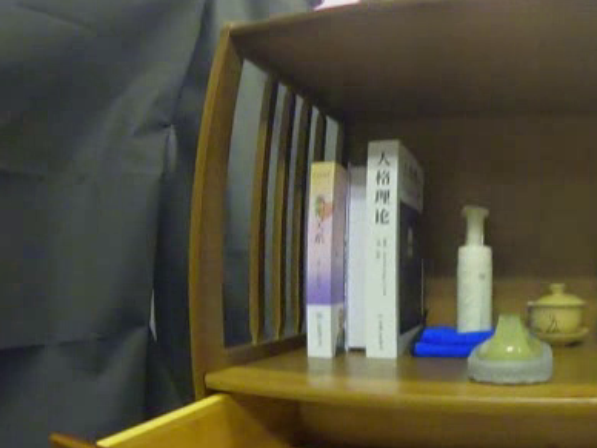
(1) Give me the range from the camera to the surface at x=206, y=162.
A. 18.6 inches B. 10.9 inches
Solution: A
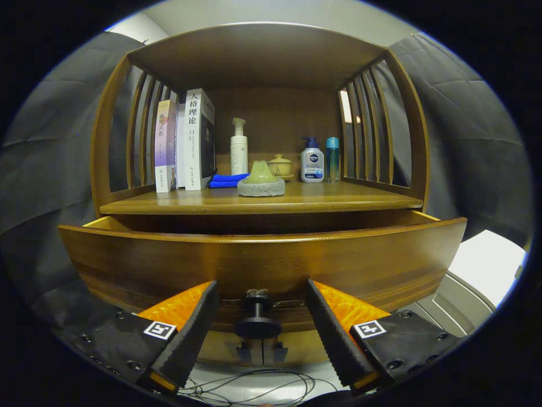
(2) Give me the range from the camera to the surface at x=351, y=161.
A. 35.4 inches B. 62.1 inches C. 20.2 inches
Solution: C
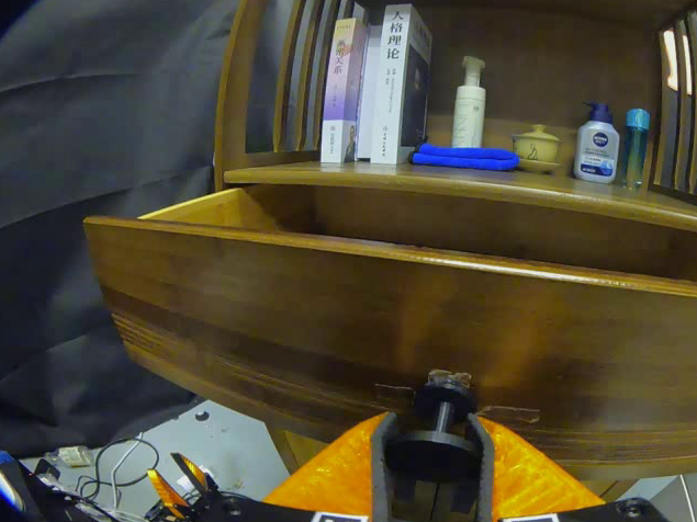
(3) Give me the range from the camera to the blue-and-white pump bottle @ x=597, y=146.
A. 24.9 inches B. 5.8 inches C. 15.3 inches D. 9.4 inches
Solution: C
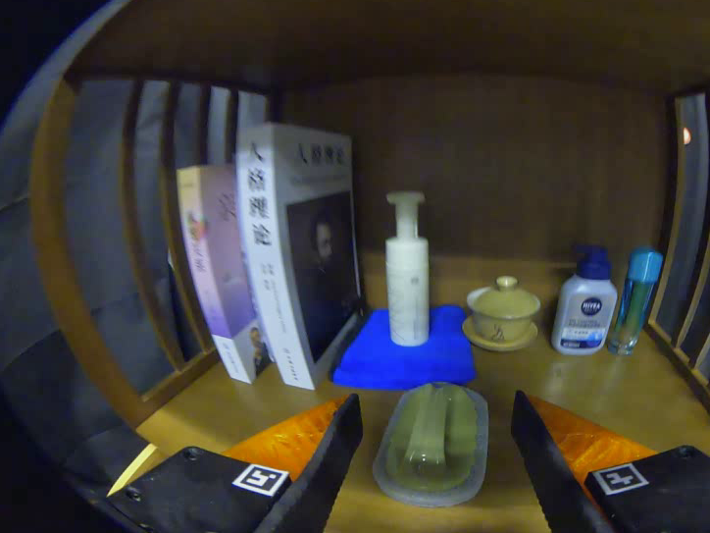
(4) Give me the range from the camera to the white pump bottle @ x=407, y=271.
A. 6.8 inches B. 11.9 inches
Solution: B
